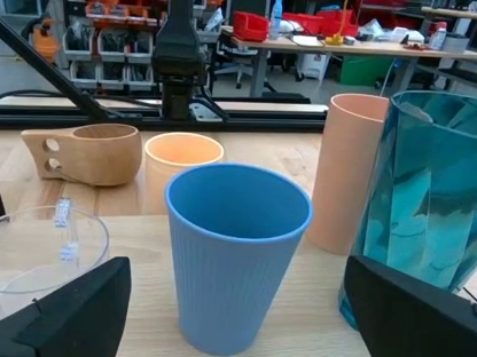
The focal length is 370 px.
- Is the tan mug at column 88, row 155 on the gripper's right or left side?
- left
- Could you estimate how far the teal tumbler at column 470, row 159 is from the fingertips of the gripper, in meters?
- 0.139 meters
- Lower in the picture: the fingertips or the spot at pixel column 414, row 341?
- the spot at pixel column 414, row 341
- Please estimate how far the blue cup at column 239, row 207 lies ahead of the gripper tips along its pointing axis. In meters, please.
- 0.138 meters
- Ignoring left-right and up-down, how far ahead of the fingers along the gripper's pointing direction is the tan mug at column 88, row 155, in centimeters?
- 35.8 centimeters
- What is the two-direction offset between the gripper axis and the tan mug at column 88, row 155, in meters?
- 0.152 meters to the left, then 0.045 meters down
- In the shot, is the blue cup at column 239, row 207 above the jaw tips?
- yes
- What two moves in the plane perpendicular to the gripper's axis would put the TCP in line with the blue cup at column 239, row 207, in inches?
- 0.6 inches to the right, then 1.3 inches down
